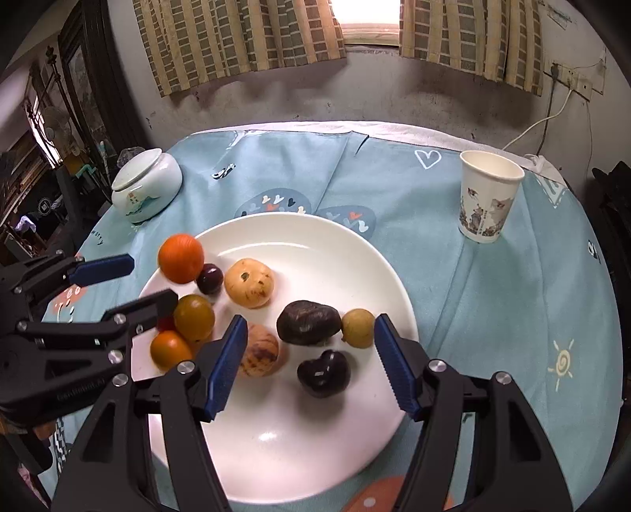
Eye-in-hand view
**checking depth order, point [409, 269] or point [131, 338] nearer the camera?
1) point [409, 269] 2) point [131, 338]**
2

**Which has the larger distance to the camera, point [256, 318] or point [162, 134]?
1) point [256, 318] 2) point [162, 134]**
2

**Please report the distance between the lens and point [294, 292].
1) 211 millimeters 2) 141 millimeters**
1

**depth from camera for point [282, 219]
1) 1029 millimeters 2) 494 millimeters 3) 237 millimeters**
3

